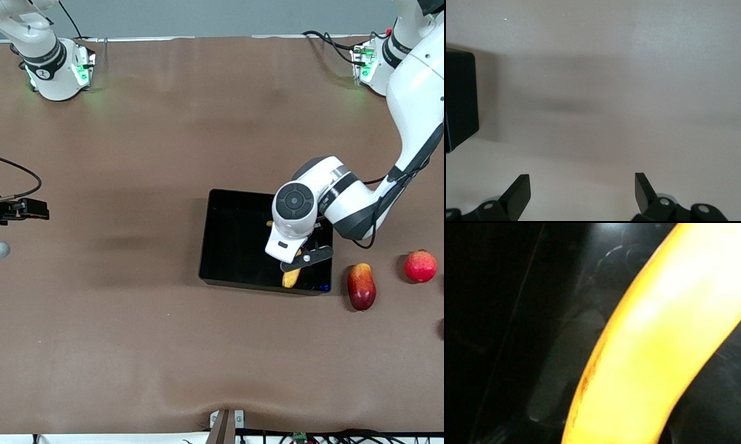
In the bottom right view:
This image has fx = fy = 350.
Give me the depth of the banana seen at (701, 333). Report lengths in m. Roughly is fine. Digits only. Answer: 0.11
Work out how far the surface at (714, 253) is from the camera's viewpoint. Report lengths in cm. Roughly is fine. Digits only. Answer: 10
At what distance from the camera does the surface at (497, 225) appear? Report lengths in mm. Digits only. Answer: 143
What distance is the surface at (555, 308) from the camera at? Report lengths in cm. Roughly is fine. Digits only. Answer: 18
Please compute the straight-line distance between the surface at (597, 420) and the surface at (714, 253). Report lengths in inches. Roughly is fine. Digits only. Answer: 3
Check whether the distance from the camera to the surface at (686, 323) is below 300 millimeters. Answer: yes
